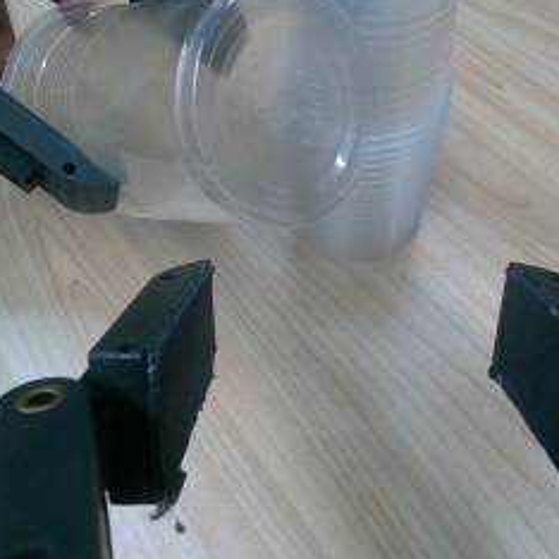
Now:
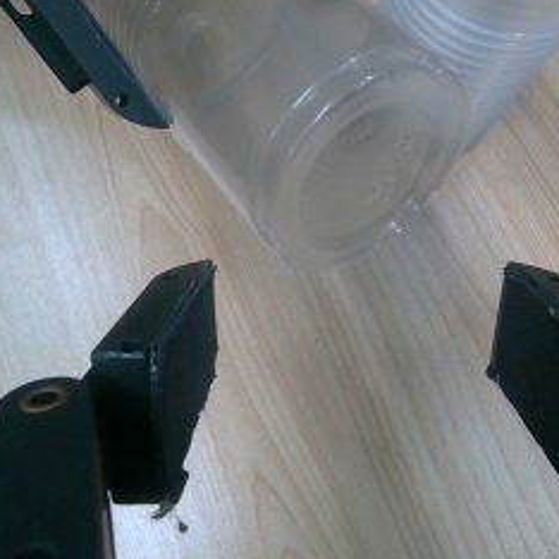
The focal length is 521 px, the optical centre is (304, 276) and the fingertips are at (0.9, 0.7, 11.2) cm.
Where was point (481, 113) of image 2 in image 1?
[405, 203]
